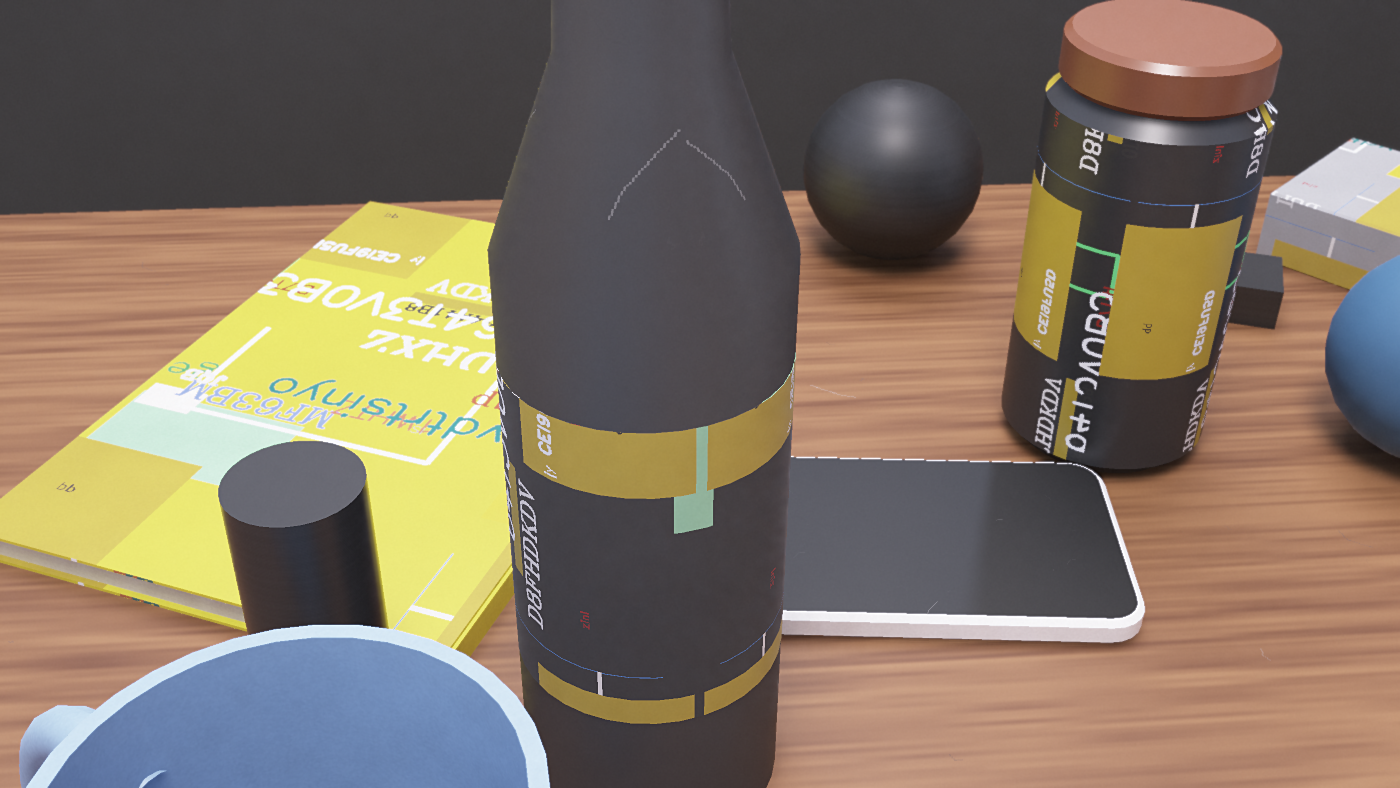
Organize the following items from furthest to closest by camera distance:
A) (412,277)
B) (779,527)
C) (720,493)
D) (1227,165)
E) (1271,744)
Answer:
(412,277) > (1227,165) > (1271,744) > (779,527) > (720,493)

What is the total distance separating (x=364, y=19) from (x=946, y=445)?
0.534 metres

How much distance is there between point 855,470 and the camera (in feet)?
1.452

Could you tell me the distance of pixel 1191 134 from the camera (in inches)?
15.37

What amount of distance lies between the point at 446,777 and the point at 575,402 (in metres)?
0.070

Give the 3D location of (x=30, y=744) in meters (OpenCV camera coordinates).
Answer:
(-0.112, 0.059, 0.248)

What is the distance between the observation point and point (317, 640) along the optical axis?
0.240 metres

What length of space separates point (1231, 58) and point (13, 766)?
1.157 ft

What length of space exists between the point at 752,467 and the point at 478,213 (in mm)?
341

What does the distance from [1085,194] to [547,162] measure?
0.656 ft

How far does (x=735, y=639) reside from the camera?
30.9 cm

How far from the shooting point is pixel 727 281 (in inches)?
10.31

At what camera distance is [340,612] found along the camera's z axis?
0.322 meters

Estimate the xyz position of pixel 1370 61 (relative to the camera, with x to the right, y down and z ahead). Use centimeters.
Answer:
(42.1, -20.9, 93.1)

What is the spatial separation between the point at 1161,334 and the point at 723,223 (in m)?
0.207

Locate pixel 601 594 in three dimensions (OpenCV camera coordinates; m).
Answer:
(-0.020, 0.040, 0.295)

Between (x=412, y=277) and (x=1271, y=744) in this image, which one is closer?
(x=1271, y=744)

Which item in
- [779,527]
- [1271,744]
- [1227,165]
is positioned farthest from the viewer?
[1227,165]

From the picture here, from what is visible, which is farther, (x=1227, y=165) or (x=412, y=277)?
(x=412, y=277)

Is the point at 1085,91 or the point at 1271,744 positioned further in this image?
the point at 1085,91

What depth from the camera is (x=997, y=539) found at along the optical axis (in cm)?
41.6

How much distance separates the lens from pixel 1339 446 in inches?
18.47

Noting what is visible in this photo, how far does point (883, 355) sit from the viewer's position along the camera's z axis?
512mm
